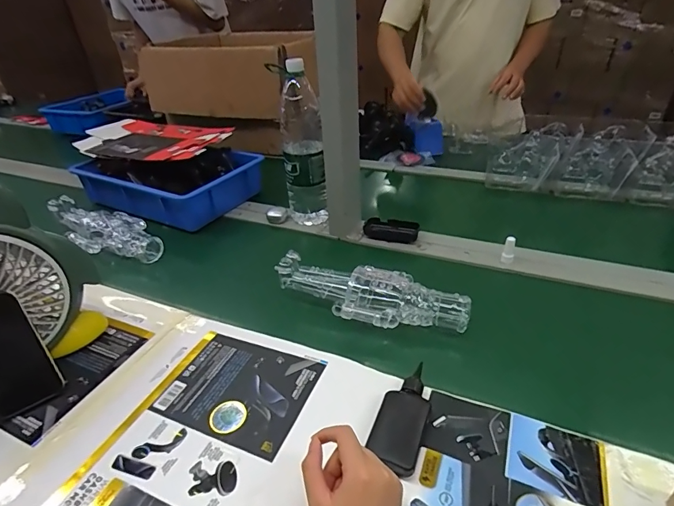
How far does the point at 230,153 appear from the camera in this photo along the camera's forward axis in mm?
988

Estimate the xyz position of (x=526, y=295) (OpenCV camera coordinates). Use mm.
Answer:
(385, 87, 833)

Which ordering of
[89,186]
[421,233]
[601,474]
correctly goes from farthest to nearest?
[89,186], [421,233], [601,474]

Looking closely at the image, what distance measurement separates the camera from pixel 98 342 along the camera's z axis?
24.18 inches

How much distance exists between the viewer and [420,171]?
1131 mm

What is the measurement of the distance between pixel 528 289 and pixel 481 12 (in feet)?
2.87

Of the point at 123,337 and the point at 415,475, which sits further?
the point at 123,337

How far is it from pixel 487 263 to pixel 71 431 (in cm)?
68.0

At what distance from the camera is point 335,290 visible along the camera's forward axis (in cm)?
65.2

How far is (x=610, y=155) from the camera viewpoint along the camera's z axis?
3.530 ft

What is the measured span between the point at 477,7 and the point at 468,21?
0.04m

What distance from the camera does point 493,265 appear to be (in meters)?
0.75

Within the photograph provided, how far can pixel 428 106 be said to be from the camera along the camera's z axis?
3.395 ft

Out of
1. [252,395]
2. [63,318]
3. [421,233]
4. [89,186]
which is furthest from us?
[89,186]

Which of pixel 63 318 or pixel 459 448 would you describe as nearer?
pixel 459 448

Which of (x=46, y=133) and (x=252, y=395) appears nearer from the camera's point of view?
(x=252, y=395)

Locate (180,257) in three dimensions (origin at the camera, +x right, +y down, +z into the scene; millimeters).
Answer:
(-326, 10, 848)

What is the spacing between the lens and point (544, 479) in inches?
16.45

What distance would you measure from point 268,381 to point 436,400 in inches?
8.45

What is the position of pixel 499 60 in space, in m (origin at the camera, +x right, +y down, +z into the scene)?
(0.529, -0.625, 1.329)

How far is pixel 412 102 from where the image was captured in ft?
3.54

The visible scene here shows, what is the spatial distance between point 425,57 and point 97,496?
4.499 ft

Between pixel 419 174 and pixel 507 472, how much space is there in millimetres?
832
